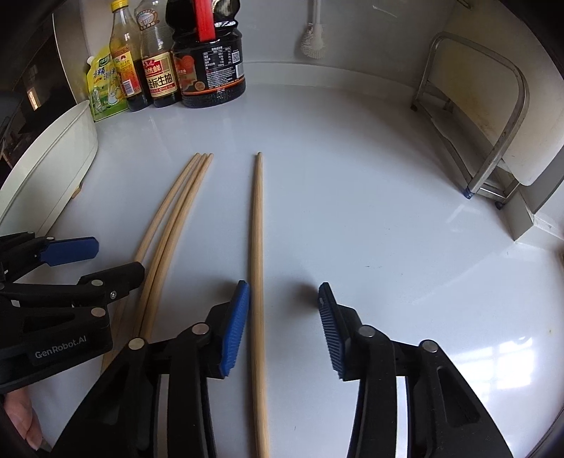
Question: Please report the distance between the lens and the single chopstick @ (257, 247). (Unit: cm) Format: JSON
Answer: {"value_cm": 14}

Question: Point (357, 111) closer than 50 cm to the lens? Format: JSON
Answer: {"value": true}

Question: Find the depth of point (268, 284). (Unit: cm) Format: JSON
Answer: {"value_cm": 13}

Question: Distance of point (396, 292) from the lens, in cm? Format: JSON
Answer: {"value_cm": 13}

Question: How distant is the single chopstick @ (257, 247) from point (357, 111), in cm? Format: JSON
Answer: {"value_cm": 24}

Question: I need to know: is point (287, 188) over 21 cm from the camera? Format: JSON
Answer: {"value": false}

